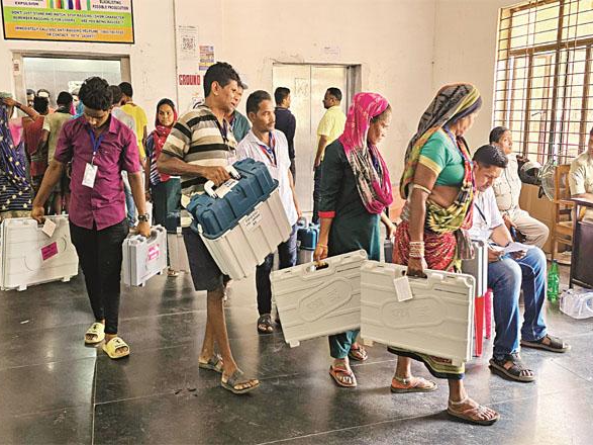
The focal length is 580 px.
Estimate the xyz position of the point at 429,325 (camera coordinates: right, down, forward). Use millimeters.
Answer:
(572, 440, 2477)

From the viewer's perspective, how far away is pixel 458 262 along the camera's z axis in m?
2.72

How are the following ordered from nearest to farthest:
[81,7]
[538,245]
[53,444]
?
1. [53,444]
2. [538,245]
3. [81,7]

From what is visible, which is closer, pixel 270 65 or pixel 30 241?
pixel 30 241

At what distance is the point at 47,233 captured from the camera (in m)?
3.77

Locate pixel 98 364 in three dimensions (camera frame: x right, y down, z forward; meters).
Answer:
(-1.13, 0.81, 3.28)

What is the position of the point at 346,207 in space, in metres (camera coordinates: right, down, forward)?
(0.25, -0.07, 2.89)

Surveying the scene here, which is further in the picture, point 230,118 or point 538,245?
point 538,245

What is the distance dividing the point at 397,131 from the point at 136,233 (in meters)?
5.63

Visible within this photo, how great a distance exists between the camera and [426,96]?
333 inches

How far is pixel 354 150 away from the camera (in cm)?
281

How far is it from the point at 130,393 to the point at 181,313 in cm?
119

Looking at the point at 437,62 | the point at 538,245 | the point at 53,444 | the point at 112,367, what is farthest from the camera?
the point at 437,62

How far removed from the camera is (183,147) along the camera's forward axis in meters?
2.75

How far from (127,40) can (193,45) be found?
769 mm

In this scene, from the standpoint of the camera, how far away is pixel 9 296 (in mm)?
4451

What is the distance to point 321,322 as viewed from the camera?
2.85 meters

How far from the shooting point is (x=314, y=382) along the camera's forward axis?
304cm

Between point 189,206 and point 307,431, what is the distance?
1137 mm

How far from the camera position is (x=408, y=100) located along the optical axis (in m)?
8.37

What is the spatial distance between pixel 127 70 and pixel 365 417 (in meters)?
5.67

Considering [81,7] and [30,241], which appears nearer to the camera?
[30,241]

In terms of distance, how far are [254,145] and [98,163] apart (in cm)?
91
